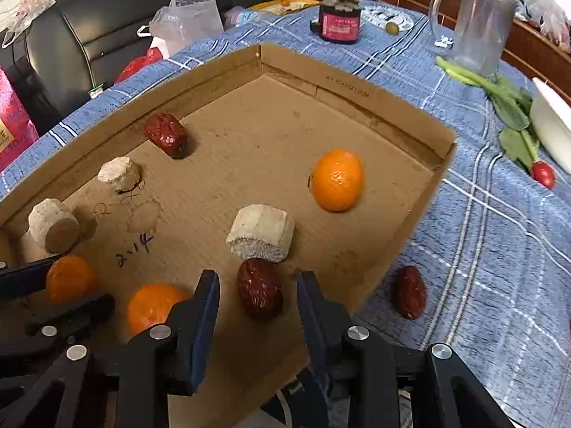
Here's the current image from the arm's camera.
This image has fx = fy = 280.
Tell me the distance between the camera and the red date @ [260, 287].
About 13.1 centimeters.

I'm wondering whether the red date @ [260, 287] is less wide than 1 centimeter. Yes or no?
No.

